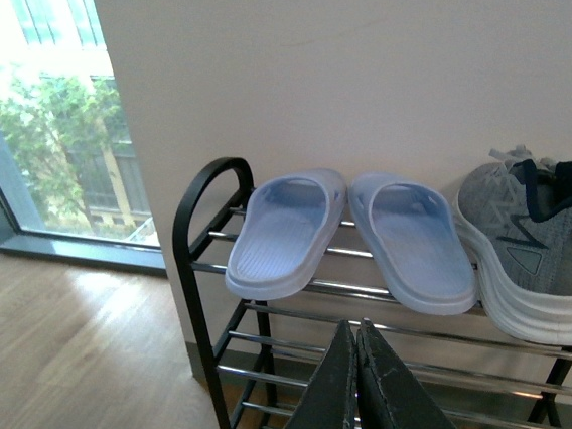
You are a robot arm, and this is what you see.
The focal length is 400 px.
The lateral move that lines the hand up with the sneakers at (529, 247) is 15 centimetres right.
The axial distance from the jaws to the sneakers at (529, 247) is 18 centimetres.
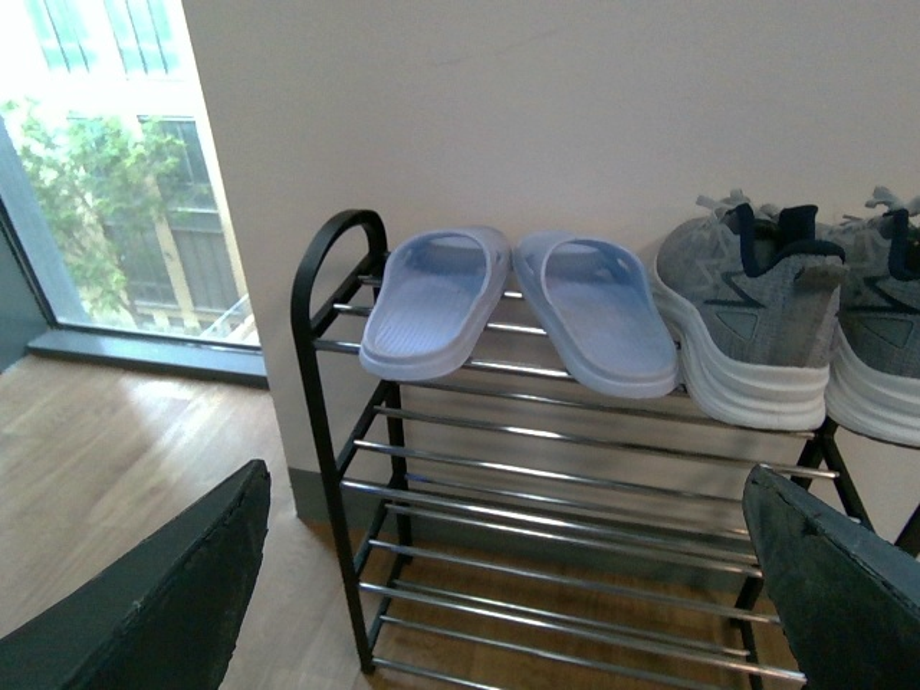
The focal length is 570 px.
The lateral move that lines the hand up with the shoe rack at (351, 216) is 10 centimetres left.
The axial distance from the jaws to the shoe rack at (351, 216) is 38 centimetres.
